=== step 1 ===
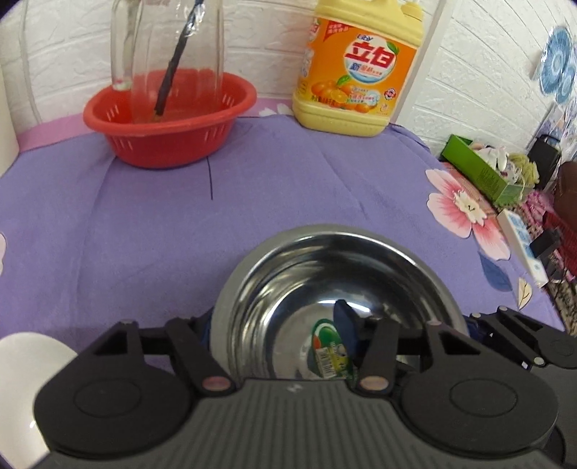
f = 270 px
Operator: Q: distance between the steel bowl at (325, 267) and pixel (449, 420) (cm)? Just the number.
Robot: 13.2
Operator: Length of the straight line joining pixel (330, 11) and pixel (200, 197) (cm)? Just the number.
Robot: 25.6
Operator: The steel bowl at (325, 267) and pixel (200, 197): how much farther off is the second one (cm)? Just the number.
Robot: 5.2
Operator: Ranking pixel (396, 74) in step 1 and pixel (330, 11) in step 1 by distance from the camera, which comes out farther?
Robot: pixel (396, 74) in step 1
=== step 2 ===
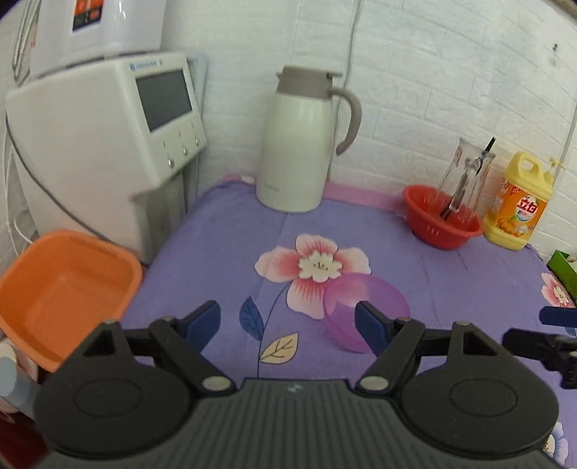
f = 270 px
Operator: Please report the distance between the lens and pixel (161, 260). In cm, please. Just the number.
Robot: 34.4
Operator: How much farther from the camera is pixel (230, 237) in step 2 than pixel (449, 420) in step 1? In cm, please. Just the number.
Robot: 36.4
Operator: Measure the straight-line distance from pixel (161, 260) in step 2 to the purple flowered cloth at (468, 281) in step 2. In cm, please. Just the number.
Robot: 50.5
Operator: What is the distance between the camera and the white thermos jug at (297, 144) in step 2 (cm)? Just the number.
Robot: 42.2
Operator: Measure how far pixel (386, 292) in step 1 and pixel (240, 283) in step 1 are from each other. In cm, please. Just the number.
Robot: 9.8
